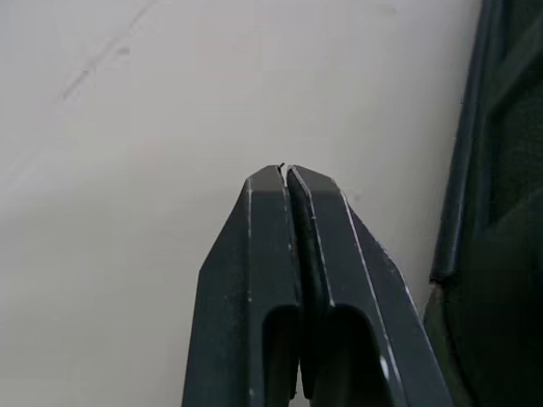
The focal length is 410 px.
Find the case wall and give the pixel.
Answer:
[513,198]

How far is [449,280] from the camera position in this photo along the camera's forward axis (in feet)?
0.28

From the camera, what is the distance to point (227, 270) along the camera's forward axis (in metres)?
0.06

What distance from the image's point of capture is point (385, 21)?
19.3 cm

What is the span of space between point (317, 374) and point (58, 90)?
0.19m

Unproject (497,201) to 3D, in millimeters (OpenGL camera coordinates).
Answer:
(48, 0, -87)

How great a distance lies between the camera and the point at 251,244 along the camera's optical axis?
6.3cm

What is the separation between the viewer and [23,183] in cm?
16.1

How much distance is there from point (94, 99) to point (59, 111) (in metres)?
0.02

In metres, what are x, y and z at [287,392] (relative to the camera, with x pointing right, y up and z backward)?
(0.002, -0.029, -0.065)

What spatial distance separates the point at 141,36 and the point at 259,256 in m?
0.20

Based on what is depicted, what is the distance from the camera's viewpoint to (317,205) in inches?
2.78

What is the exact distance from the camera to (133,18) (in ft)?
0.76

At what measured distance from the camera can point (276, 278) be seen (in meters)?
0.06
